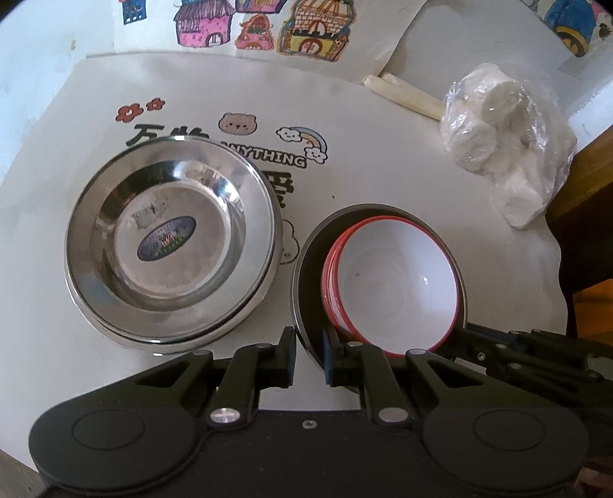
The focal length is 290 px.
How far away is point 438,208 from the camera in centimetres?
29.5

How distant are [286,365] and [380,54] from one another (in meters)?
0.379

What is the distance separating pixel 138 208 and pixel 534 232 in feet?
1.659

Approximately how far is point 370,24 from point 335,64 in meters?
0.077

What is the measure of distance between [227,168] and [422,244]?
0.512 feet

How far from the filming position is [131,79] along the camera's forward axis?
0.251 meters

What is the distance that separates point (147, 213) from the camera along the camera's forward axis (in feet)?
0.659

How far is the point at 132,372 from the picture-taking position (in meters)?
0.168

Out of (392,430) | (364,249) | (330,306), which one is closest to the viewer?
(392,430)

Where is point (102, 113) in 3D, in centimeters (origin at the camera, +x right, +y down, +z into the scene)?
(-23.4, -16.7, 22.8)

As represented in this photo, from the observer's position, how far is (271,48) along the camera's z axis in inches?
11.70

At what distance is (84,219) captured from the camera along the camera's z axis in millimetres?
166

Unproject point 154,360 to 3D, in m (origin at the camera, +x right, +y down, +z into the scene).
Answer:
(-0.112, 0.072, 0.177)

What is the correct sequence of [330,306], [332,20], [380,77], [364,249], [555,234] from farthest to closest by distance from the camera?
[555,234]
[380,77]
[332,20]
[364,249]
[330,306]

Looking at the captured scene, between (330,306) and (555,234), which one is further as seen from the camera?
(555,234)

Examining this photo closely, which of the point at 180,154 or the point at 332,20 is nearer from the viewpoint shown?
the point at 180,154

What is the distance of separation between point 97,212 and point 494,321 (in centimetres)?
39.3

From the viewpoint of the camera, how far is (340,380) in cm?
9.9

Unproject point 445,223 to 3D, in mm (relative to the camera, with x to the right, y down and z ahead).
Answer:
(149, -41, 290)

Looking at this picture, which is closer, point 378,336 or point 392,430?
point 392,430

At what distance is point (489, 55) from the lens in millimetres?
258

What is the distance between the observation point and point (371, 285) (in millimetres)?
181

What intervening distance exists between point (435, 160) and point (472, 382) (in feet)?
1.053
